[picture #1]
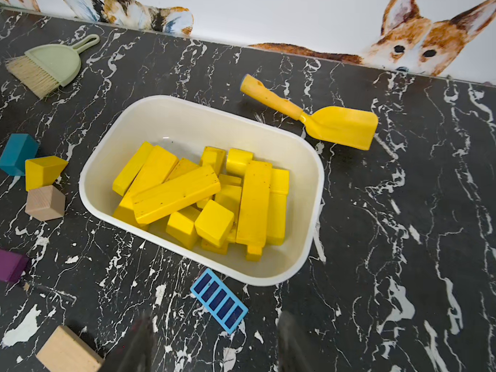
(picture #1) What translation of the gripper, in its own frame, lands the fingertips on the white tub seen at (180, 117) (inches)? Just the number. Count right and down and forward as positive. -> (-2.0, -0.8, 10.3)
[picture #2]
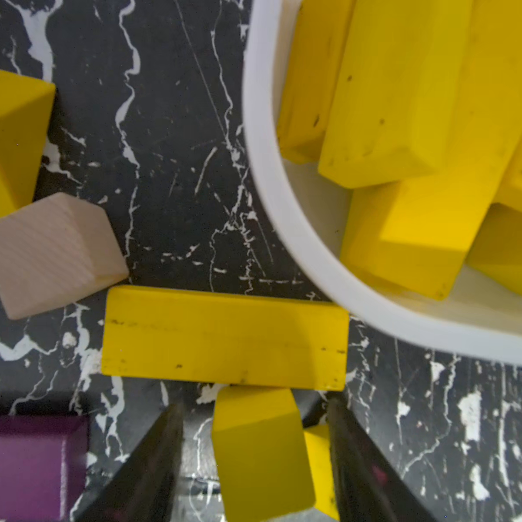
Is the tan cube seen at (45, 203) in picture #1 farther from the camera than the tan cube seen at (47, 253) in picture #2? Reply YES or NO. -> YES
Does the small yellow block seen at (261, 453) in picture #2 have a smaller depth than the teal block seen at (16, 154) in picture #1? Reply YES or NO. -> YES
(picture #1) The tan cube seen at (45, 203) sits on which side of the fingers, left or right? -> left
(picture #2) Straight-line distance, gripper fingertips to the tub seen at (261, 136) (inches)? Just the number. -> 3.2
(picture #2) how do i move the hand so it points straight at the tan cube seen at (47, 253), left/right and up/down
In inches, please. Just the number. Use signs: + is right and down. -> (-2.5, -1.9)
